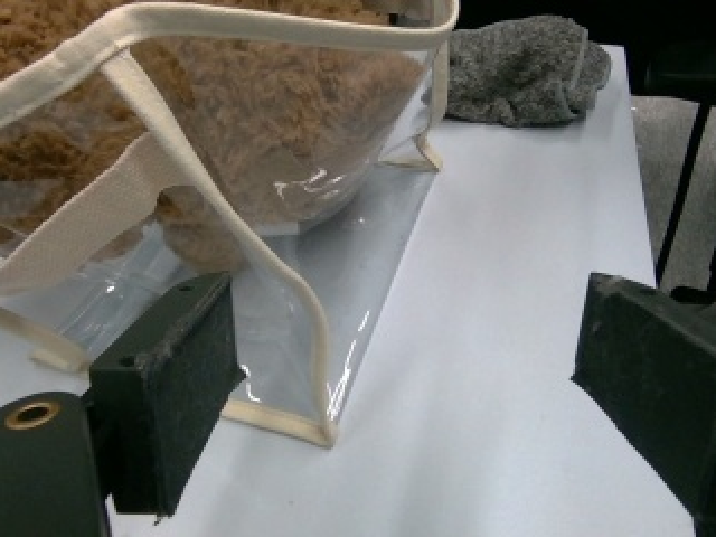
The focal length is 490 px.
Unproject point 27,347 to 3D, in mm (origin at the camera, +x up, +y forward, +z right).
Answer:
(-51, 314, -213)

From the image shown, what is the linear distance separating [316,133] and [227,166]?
0.05 meters

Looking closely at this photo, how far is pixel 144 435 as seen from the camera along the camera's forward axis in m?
0.07

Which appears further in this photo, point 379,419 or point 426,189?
point 426,189

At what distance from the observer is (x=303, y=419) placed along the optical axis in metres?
0.27

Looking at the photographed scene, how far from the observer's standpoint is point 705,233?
1208 mm

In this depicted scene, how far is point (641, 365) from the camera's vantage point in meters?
0.08

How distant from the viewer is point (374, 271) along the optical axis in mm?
335

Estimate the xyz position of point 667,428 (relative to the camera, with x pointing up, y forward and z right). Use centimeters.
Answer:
(-2.5, 7.6, 4.9)

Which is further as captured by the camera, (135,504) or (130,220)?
(130,220)

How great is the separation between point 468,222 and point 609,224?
0.10 metres

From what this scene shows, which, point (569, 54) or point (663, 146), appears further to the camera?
point (663, 146)

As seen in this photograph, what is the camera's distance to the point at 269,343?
0.30 m

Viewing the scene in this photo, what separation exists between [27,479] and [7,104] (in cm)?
13.4

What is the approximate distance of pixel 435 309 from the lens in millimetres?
309

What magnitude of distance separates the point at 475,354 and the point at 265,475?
13.4 centimetres

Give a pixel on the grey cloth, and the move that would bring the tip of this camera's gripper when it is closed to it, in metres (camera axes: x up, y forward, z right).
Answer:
[529, 68], offset (0.187, 0.317, 0.142)

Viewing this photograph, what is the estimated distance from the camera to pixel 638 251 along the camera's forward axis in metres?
0.33
